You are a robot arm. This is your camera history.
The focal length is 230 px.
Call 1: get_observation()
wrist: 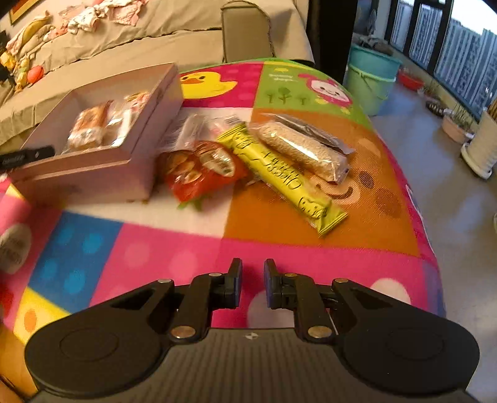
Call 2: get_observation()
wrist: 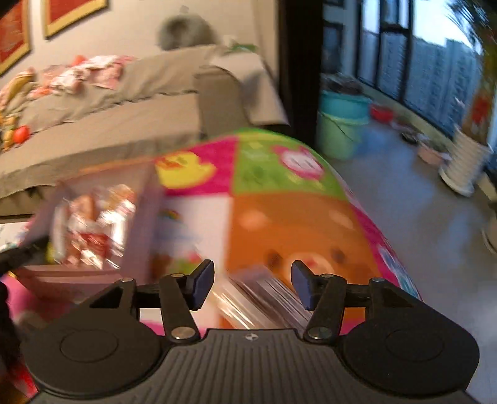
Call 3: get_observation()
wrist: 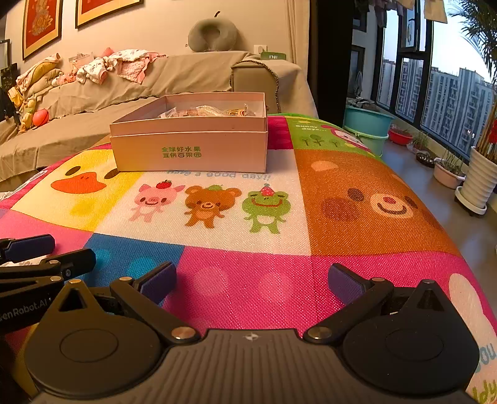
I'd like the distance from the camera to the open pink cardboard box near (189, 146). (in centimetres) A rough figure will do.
25
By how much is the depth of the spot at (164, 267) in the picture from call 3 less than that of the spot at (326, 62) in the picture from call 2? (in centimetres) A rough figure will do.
295
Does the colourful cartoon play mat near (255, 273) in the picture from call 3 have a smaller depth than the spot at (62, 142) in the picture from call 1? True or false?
True
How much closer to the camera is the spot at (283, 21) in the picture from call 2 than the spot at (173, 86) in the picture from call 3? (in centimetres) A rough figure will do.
44
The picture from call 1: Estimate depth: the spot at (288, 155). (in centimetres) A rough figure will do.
23
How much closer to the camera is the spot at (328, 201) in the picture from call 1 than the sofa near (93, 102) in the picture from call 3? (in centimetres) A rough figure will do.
108
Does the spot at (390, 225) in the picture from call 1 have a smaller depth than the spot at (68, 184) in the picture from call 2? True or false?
True
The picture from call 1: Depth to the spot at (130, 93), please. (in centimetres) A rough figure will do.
29
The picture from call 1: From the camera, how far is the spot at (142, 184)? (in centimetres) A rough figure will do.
20
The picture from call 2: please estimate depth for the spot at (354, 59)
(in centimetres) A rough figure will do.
301
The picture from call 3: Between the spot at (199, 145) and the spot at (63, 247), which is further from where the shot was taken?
spot at (199, 145)
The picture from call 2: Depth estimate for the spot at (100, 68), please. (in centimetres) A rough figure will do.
105
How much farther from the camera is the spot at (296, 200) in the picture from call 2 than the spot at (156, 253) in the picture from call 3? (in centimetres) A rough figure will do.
16
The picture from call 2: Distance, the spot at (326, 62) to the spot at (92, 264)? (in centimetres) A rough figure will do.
401
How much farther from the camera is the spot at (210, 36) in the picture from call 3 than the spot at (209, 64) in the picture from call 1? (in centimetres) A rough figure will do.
51
